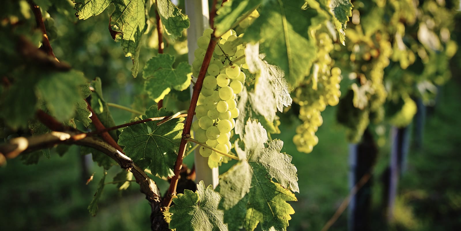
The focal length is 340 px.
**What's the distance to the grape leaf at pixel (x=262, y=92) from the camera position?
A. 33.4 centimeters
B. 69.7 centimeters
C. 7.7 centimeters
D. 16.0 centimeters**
A

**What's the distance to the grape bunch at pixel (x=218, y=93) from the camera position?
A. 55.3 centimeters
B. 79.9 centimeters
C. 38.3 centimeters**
C

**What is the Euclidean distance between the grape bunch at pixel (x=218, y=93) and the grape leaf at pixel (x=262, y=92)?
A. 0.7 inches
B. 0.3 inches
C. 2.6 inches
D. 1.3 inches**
C

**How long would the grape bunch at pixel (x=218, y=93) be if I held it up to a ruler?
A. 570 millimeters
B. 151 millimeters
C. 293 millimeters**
B

